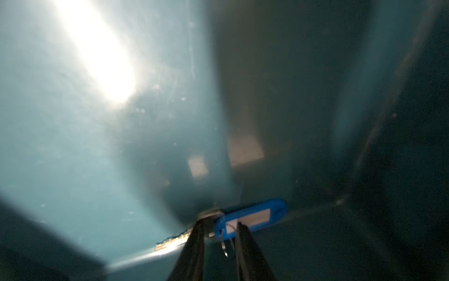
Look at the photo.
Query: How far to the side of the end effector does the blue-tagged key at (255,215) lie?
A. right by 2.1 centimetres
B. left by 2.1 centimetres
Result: A. right by 2.1 centimetres
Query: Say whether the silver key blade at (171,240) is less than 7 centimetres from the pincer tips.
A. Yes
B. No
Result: A. Yes
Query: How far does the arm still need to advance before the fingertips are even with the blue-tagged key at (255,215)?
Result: 0.6 centimetres.
